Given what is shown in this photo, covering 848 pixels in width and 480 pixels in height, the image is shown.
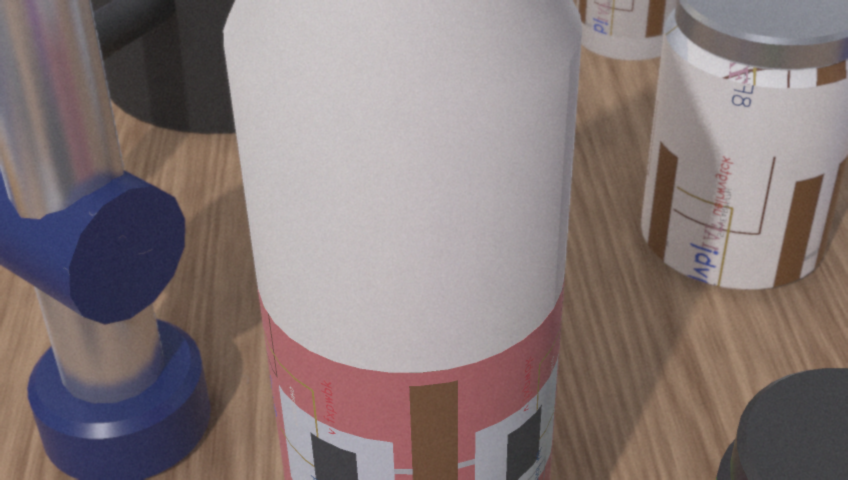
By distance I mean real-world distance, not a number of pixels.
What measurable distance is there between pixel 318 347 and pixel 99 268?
134mm

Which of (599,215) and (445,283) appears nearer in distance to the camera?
(445,283)

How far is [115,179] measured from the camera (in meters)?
0.41

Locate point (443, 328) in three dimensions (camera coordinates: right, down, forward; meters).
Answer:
(0.005, 0.022, 0.298)

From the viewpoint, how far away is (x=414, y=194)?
27.1 cm

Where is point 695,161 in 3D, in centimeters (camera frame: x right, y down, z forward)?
(12.0, -3.5, 52.6)

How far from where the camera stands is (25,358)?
0.54m

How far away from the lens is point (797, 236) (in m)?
0.54

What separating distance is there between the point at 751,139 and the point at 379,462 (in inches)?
10.01

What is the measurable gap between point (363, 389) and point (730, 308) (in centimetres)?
28.9

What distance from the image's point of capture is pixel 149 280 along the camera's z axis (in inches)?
17.15

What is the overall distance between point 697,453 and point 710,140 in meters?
0.13

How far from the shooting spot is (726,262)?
1.798 feet

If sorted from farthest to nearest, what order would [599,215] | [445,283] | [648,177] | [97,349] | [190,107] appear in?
1. [190,107]
2. [599,215]
3. [648,177]
4. [97,349]
5. [445,283]

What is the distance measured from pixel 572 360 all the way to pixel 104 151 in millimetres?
230

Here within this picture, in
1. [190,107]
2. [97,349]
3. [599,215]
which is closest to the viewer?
[97,349]

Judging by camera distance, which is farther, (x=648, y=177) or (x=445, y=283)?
(x=648, y=177)

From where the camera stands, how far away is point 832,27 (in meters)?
0.49

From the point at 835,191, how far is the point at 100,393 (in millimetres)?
333

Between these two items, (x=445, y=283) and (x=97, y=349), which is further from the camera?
(x=97, y=349)

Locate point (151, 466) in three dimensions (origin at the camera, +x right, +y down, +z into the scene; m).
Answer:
(-0.109, 0.090, 0.473)

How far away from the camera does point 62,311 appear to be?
0.44 m

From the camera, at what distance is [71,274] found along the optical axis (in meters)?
0.40
